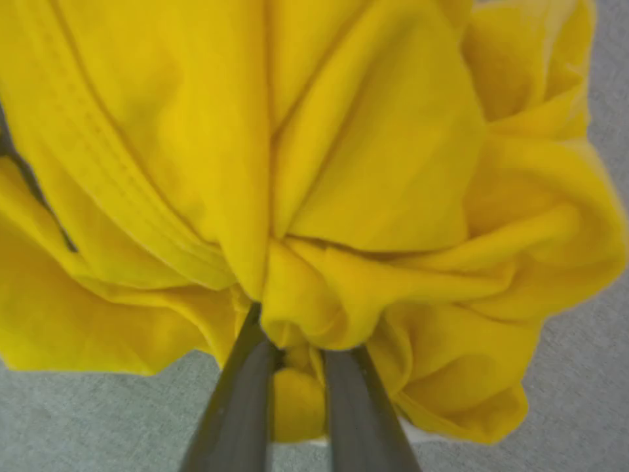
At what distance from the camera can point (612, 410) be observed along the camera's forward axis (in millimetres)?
135

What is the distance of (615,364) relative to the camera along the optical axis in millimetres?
136

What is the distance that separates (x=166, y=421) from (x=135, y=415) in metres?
0.012

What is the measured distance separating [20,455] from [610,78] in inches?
11.73

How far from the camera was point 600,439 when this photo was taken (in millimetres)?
134

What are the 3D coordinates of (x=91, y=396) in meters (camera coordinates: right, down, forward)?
(-0.082, 0.059, 0.116)

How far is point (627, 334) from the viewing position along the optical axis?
0.137m

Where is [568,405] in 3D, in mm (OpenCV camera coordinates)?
(105, 70, 132)

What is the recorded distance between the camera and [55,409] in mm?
116

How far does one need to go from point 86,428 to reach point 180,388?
4.0 cm

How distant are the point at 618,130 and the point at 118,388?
237 millimetres

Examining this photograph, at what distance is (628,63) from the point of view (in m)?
0.148

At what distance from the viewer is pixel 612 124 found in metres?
0.142

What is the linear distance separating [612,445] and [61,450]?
22.5 centimetres

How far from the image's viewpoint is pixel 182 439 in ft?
0.386

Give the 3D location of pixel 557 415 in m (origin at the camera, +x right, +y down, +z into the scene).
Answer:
(0.099, 0.074, 0.131)

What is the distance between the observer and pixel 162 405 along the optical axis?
0.117 m
